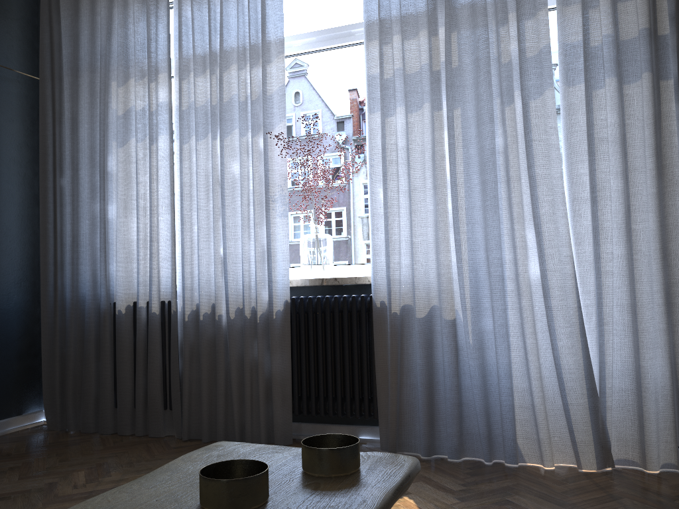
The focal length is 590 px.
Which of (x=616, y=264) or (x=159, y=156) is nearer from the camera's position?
(x=616, y=264)

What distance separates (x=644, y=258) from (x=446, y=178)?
2.91 ft

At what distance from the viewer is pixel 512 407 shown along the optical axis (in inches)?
99.0

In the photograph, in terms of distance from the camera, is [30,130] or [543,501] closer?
[543,501]

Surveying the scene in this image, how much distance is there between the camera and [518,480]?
2311 mm

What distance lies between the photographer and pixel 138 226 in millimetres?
3286

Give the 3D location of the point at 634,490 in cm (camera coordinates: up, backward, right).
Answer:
(-83, -215, 108)

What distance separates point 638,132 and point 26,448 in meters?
3.29

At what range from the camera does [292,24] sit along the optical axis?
11.3ft

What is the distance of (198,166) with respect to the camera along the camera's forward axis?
3.12 metres

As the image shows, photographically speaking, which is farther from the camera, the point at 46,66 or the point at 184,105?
the point at 46,66

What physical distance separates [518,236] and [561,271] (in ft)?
0.75

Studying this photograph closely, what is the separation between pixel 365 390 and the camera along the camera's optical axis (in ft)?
9.29

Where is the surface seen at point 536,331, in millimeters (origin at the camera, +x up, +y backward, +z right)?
(-290, -2534, 850)

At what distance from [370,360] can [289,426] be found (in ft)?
1.74

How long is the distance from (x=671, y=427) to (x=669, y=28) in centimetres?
162

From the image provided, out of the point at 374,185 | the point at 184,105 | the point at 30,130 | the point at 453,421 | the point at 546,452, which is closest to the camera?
the point at 546,452

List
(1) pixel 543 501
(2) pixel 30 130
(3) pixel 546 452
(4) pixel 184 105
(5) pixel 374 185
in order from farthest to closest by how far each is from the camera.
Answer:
(2) pixel 30 130
(4) pixel 184 105
(5) pixel 374 185
(3) pixel 546 452
(1) pixel 543 501

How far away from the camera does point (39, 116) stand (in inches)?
139

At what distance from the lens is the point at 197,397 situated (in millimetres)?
3127

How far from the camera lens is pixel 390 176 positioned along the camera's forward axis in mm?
2759

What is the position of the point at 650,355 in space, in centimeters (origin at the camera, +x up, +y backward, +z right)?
(-37, -237, 125)

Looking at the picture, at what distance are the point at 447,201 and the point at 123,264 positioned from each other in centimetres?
184
